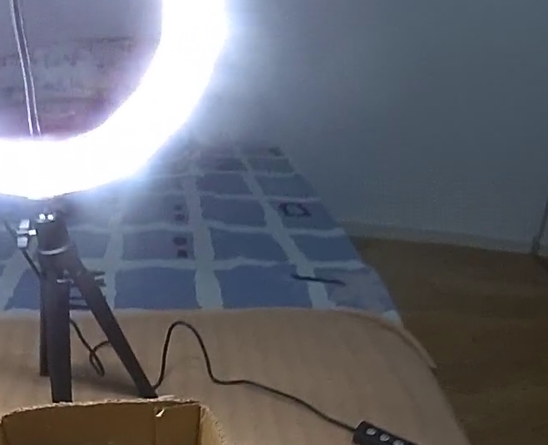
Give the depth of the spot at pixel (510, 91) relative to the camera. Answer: 1.738 metres.
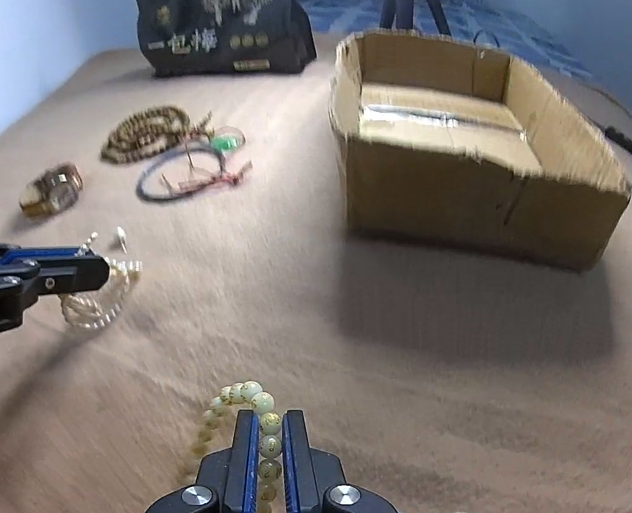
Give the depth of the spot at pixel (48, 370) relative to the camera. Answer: 0.168 metres.
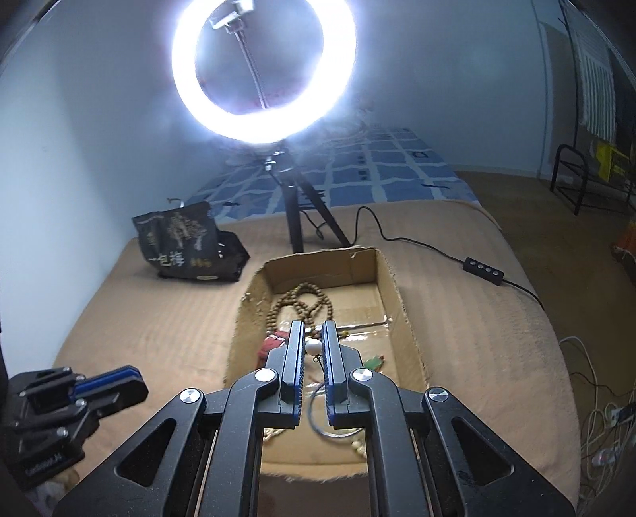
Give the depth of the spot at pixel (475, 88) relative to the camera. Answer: 0.979 metres.
